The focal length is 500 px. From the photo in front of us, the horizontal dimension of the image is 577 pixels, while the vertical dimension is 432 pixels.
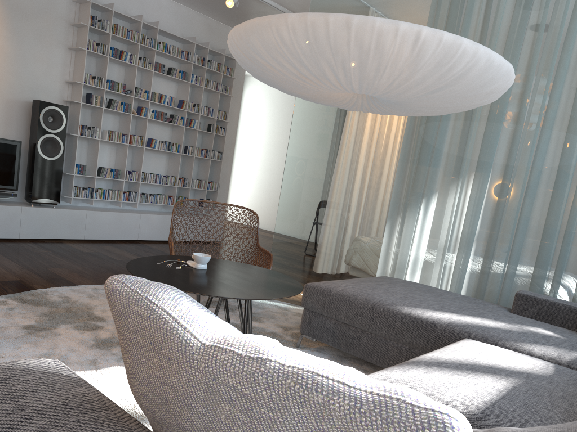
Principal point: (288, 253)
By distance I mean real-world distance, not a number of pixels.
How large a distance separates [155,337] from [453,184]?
3.30 m

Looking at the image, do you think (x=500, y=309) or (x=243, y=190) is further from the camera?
(x=243, y=190)

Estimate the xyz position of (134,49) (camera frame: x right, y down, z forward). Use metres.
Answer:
(-1.67, -2.21, 5.40)

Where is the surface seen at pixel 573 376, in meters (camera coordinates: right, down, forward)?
(1.05, 0.45, 1.83)

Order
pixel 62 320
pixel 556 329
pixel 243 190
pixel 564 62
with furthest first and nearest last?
pixel 243 190, pixel 564 62, pixel 62 320, pixel 556 329

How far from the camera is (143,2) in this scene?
5.51 meters

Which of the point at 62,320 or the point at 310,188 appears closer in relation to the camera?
the point at 62,320

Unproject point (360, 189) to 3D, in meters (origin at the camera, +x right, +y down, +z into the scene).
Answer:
(0.58, -0.51, 4.01)

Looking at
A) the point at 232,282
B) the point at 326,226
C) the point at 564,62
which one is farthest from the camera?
the point at 326,226

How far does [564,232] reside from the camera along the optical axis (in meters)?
3.07

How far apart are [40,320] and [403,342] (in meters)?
1.95

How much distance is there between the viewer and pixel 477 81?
2182mm

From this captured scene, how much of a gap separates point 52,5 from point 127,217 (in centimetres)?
218

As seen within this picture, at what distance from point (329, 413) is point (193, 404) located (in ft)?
0.55

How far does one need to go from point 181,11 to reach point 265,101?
3.38 meters

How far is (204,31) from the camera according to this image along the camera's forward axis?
6.19 metres

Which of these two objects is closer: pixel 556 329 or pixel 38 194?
pixel 556 329

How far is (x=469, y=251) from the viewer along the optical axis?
345 cm

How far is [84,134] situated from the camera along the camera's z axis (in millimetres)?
5127

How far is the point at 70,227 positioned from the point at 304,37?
3.84 metres

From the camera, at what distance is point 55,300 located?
311 cm

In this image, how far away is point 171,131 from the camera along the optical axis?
6.14 m

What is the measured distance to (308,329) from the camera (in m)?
2.91
